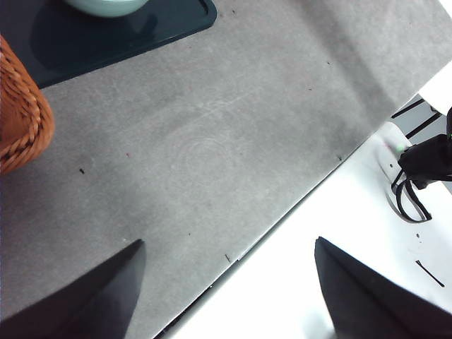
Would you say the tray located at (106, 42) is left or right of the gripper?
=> Left.
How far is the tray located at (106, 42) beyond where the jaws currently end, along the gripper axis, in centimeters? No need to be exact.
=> 25 centimeters.
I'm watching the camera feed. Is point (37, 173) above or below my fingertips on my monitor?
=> Above.
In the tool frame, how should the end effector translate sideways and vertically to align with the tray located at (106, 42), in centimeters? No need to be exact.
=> Left 13 centimeters; up 8 centimeters.
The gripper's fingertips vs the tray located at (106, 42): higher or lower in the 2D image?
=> Lower.
